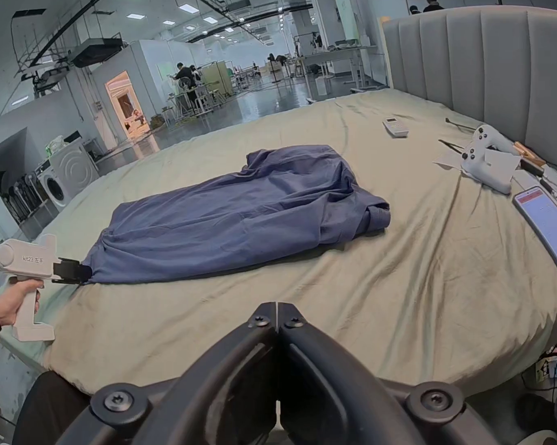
does the spot at column 240, row 52 exceed 4 m in distance from the camera
Yes.
How much distance lies between the spot at column 329, row 265 and the spot at column 361, row 29, point to point?
4.04 m.
how far away is the spot at column 97, row 208 from the camera in this shot
0.73 m.
Find the depth of the spot at column 329, row 265.
0.29 m.
depth of the spot at column 244, row 301
0.28 m.
